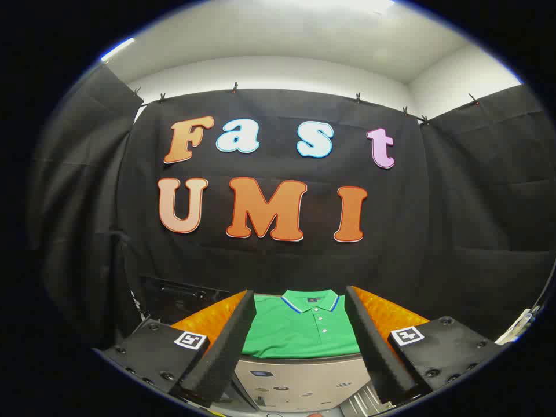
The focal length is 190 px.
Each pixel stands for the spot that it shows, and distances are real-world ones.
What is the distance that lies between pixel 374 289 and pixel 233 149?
1198 millimetres

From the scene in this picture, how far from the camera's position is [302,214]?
904 mm

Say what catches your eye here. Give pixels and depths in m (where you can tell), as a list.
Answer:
- green polo shirt (300, 327): 0.380 m
- washing machine (300, 379)

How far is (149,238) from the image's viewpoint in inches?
35.26

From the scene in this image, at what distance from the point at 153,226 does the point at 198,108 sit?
858mm

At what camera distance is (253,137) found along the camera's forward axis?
0.921 m

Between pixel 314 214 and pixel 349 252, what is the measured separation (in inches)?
11.77

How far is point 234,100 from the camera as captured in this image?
3.053 feet

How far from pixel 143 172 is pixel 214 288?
85.8cm

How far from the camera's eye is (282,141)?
920 millimetres

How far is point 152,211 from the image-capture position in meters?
0.902

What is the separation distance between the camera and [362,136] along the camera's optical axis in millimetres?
924

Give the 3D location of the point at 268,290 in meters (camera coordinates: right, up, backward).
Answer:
(-0.061, -0.491, -0.893)

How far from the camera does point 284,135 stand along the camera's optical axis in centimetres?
92.2

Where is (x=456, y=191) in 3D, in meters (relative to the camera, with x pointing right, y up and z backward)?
(1.007, 0.117, -0.684)
